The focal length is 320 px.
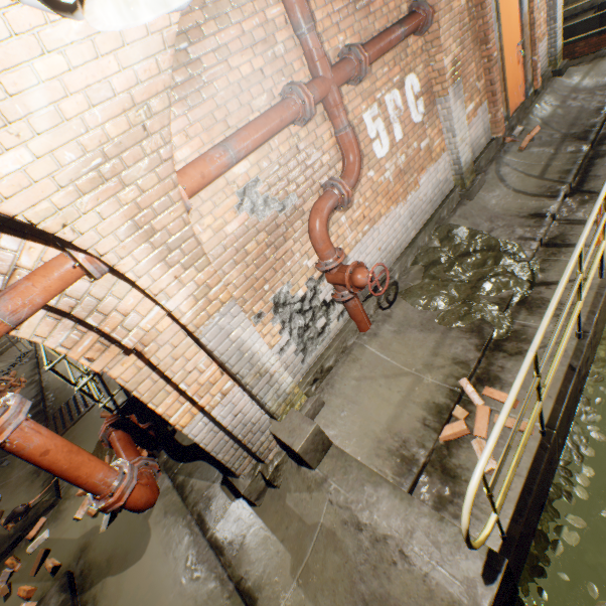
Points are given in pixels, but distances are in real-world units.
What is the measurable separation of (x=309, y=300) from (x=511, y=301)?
2.69 metres

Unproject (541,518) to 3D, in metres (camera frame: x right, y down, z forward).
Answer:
(2.59, 2.35, 3.55)

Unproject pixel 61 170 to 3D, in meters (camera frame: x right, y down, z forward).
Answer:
(-1.32, -0.72, 1.74)

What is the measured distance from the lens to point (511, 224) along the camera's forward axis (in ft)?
16.9

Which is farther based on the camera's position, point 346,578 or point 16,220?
point 346,578

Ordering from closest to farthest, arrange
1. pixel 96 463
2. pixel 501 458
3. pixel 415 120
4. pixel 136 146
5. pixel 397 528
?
pixel 136 146, pixel 501 458, pixel 96 463, pixel 397 528, pixel 415 120

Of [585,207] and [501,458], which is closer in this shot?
[501,458]

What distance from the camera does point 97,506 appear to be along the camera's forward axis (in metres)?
2.47

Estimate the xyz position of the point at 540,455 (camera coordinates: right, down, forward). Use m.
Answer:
(2.15, 1.38, 2.95)

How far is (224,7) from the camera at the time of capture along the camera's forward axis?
8.82ft

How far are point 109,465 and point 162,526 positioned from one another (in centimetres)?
259

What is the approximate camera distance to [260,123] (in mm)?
2880

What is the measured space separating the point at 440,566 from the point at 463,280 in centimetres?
342

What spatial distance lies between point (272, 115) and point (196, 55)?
74 centimetres

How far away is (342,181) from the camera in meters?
3.59

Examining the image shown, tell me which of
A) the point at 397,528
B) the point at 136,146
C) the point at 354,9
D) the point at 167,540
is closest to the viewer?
the point at 136,146

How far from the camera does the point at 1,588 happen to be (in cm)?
470

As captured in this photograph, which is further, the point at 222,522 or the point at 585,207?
the point at 585,207

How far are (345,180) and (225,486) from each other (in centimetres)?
414

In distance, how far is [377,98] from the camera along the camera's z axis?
410cm

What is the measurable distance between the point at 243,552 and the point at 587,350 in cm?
439

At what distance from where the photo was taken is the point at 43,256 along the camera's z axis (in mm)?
2073

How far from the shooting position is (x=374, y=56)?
369 cm
